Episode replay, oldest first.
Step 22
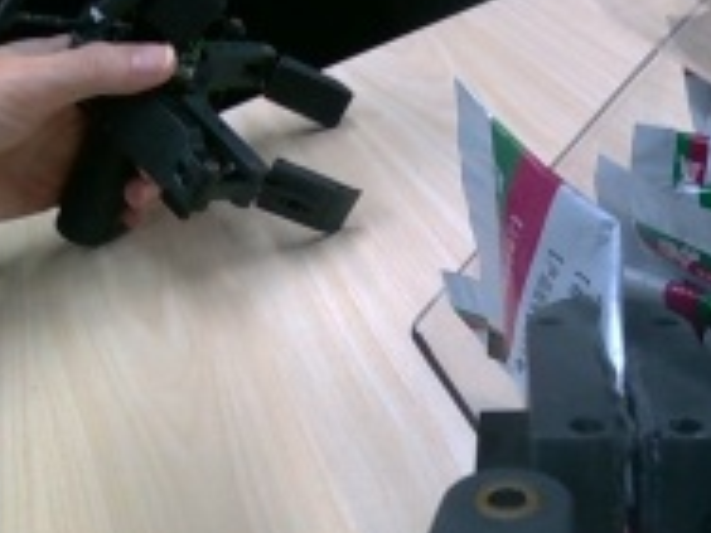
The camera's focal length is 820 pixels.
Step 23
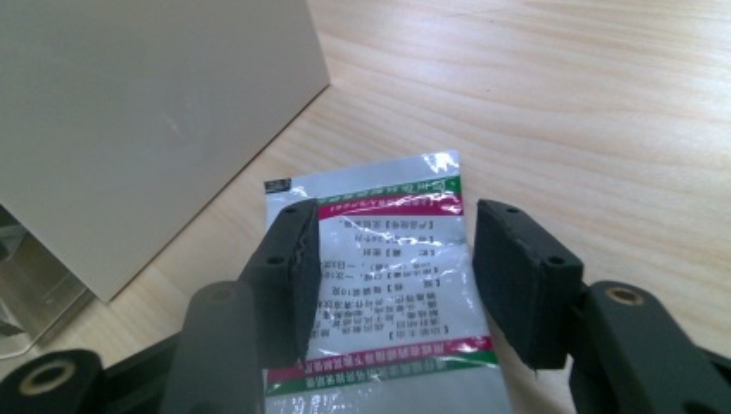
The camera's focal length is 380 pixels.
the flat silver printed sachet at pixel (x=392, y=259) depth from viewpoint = 108 millimetres
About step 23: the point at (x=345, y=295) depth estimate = 95 millimetres
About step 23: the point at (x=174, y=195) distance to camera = 130 millimetres
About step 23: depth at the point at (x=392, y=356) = 94 millimetres
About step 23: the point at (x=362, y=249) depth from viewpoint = 102 millimetres
